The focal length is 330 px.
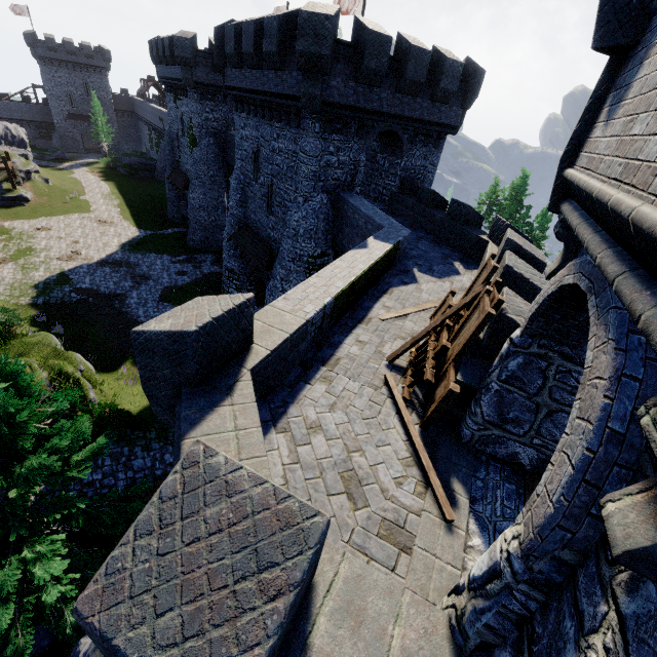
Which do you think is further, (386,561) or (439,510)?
(439,510)

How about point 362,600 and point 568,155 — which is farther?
point 568,155

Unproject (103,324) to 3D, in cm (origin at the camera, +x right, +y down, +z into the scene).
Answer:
(-1502, -24, 2189)

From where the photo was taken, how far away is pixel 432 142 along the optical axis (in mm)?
19703

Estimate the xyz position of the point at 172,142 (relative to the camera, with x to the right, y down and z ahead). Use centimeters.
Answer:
(-1700, -2037, 3591)

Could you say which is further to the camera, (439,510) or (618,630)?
(439,510)

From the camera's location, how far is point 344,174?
17.5 m

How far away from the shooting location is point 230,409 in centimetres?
450

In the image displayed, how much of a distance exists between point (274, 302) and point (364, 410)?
2.93 metres

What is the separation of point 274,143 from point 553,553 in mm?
20304

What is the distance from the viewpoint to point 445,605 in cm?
310

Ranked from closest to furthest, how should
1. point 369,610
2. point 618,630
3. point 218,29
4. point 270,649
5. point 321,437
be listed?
point 618,630 → point 270,649 → point 369,610 → point 321,437 → point 218,29

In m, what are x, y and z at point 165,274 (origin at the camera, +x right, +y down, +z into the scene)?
(-14.27, -4.73, 28.81)

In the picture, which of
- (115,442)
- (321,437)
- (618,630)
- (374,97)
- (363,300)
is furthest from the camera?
(374,97)

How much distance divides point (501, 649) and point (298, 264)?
17.3 metres

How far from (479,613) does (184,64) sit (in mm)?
35834

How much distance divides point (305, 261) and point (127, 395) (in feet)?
37.6

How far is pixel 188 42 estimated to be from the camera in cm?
2545

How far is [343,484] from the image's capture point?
4.96 metres

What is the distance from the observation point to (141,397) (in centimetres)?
1683

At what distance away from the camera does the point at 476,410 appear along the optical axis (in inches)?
216

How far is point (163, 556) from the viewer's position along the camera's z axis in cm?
240

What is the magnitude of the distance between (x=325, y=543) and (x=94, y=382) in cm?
1760
